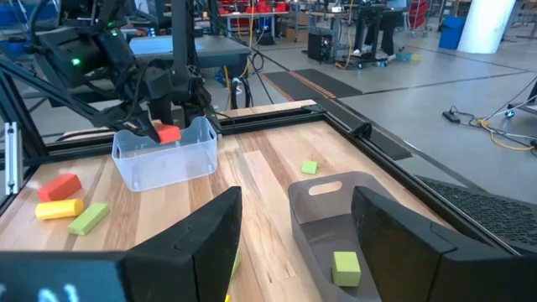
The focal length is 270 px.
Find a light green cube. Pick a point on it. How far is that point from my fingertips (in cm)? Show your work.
Where the fingertips would meet: pixel (298, 198), depth ~ 10.9 cm
Light green cube: pixel (346, 268), depth ~ 33.7 cm
Ahead = object depth - fingertip depth = 33.7 - 10.9 = 22.8 cm
Right of the fingertips ~ 8.2 cm
Down from the fingertips ~ 12.6 cm
Total distance = sqrt(ahead**2 + right**2 + down**2) = sqrt(22.8**2 + 8.2**2 + 12.6**2) = 27.3 cm
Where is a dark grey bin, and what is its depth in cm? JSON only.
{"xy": [319, 220], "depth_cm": 45.2}
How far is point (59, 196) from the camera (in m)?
0.49
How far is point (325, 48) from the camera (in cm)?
480.6
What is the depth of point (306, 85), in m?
3.78
